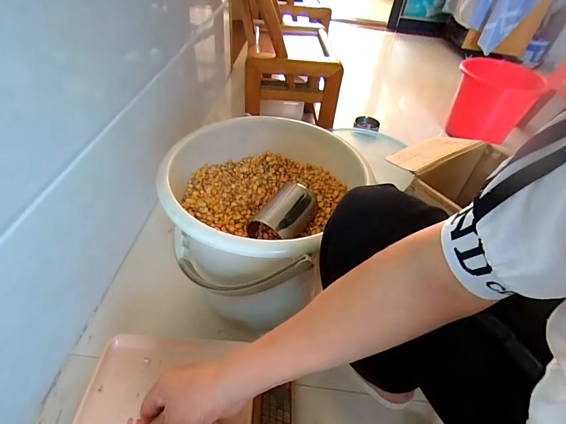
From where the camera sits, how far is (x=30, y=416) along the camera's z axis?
54.6 cm

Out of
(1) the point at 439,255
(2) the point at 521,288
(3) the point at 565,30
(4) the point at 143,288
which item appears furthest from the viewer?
(3) the point at 565,30

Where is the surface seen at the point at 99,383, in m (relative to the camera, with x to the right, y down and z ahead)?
(-0.263, 0.246, 0.481)

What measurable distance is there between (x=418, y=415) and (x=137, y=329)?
1.838ft

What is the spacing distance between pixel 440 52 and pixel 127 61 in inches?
73.75

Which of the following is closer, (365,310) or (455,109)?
(365,310)

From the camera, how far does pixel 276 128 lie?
66.8cm

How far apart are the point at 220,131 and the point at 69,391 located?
53.1 cm

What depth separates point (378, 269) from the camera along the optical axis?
27.6cm

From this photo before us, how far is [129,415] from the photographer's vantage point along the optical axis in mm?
462

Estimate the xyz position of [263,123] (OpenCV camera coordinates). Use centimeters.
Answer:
(-3.9, -17.7, 66.7)

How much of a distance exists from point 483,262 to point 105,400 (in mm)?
510

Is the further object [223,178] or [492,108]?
[492,108]

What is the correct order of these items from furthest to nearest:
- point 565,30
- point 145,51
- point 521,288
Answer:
point 565,30
point 145,51
point 521,288

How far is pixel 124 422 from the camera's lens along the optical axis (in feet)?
1.494

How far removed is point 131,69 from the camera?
4.364ft

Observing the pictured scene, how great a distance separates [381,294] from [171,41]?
151.9cm

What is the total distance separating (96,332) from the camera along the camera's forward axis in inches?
25.82

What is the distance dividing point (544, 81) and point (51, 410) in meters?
1.579

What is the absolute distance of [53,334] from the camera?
1.918 ft

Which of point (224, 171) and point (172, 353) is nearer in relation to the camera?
point (172, 353)

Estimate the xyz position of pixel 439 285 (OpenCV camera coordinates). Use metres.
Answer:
(0.120, 0.057, 0.257)

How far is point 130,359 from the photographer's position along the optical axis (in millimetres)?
507
